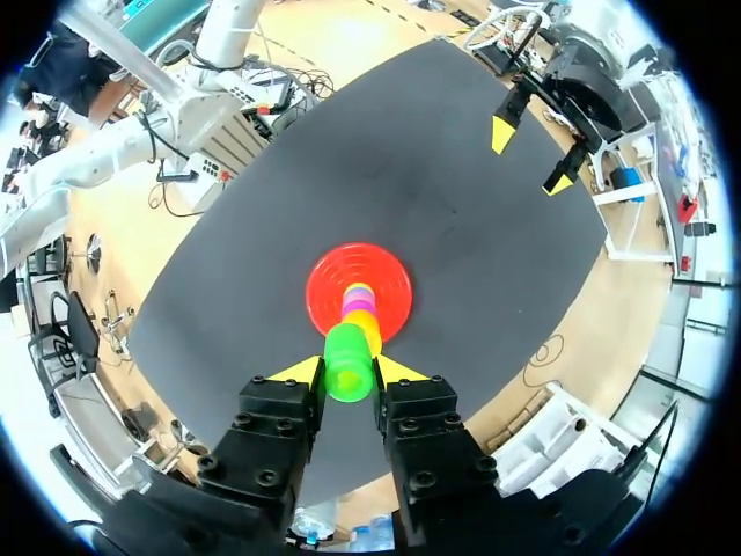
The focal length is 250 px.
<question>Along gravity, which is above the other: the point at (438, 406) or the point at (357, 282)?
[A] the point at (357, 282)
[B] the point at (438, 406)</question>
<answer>B</answer>
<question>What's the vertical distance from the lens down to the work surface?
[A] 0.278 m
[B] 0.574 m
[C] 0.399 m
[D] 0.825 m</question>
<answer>C</answer>
